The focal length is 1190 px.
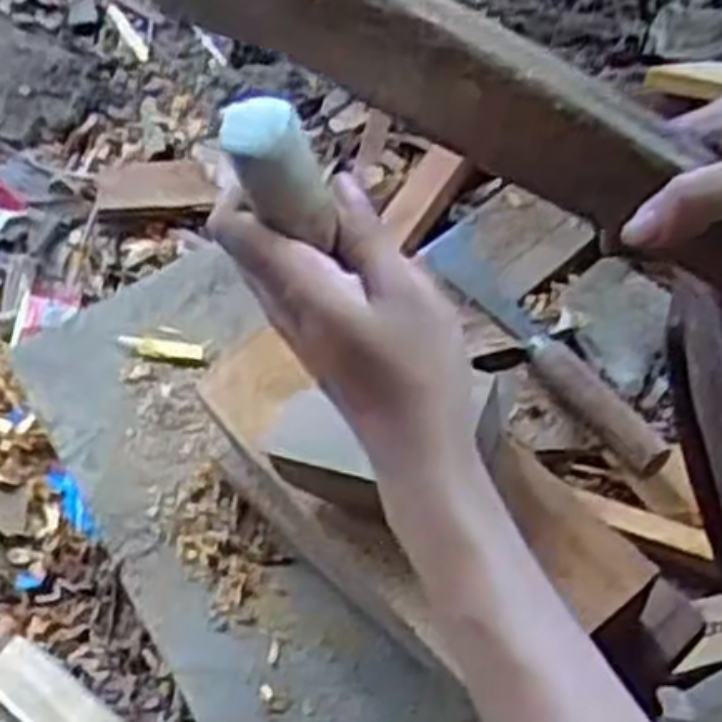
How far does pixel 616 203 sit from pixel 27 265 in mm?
730

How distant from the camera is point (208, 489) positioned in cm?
77.6

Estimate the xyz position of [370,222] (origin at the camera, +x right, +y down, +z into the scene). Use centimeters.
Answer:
(0.4, -5.2, 46.2)

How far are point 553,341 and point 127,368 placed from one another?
32.7cm

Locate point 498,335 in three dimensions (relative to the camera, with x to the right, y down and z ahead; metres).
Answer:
(0.109, -0.019, 0.944)

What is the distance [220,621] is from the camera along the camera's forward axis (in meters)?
0.724

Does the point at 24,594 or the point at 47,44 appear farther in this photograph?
the point at 47,44

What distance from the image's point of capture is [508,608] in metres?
0.426

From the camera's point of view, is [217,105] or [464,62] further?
[217,105]

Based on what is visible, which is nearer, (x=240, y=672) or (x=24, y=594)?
(x=240, y=672)

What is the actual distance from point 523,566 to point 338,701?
0.296 meters

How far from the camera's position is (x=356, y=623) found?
2.326 ft

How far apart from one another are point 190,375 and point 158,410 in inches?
1.31

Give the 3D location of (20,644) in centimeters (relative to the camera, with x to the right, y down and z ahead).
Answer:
(-24.2, 20.1, 83.5)

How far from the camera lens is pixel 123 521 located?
775mm

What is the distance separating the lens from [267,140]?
418 millimetres

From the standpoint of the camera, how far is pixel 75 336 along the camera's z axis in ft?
2.873

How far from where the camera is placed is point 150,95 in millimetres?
1209

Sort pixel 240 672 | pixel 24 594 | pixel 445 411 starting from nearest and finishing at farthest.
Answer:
pixel 445 411 < pixel 240 672 < pixel 24 594

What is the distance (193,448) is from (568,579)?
286 millimetres

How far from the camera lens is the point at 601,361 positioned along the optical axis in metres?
0.938

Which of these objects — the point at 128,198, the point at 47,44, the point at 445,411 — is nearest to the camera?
the point at 445,411

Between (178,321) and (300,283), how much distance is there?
43.4 centimetres
